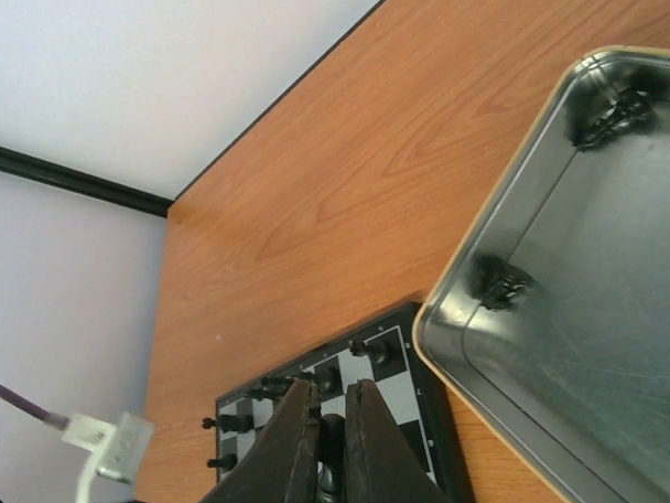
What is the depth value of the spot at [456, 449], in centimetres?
26.4cm.
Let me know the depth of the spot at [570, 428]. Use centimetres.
22.4cm.
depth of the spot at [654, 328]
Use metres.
0.210m.
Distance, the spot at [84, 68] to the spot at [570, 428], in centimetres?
63.7cm.
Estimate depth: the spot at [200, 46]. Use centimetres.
52.7cm.
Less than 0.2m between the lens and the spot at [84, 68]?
No.
